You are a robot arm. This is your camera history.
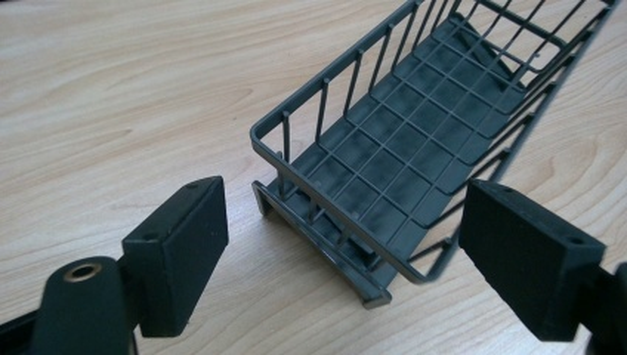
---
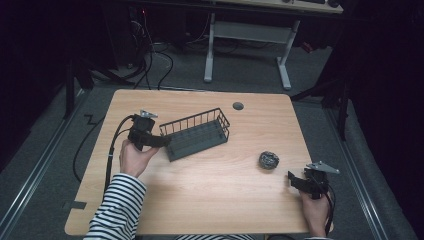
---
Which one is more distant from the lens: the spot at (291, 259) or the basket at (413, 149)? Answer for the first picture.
basket at (413, 149)
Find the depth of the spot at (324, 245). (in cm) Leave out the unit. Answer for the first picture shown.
18.5
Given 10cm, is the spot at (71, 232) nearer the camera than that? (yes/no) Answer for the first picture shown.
no
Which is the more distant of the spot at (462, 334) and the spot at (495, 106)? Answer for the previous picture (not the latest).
spot at (495, 106)
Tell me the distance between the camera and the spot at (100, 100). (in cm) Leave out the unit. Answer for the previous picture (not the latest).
25.2
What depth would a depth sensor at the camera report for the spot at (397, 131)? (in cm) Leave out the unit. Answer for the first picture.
24.9
